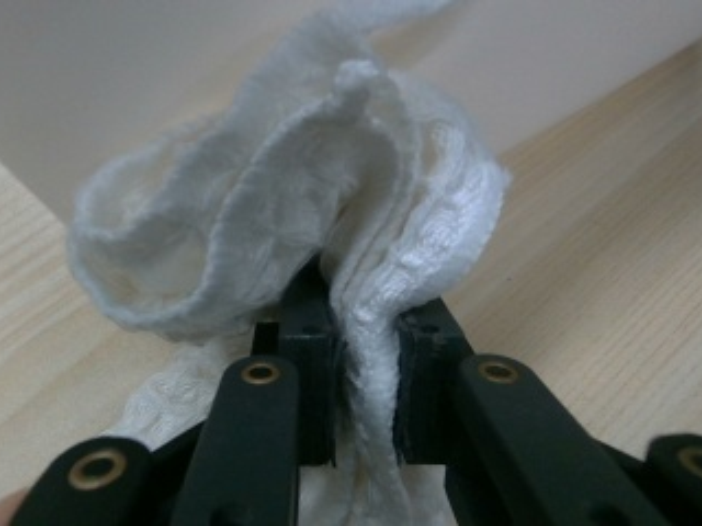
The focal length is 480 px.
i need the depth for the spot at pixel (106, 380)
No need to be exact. 136 mm
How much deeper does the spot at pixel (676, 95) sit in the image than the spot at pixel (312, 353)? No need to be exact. 110 mm
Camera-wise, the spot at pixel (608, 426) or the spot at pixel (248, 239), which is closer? the spot at pixel (248, 239)
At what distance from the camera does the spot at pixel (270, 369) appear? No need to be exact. 72 mm
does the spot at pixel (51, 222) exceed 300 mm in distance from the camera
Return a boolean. false
